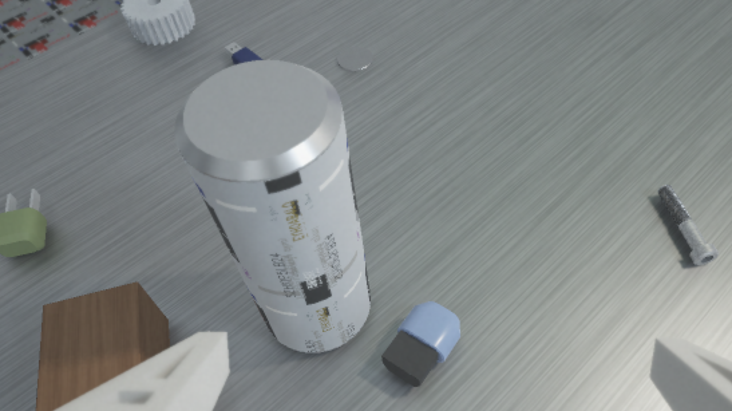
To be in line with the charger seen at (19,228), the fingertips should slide 0.205 m left.
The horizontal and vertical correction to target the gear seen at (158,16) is 0.170 m left and 0.085 m up.
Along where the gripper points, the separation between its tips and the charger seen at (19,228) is 0.195 m.
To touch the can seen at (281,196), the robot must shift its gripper 0.043 m left, 0.015 m up and 0.075 m forward.
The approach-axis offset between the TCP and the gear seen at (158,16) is 0.328 m.
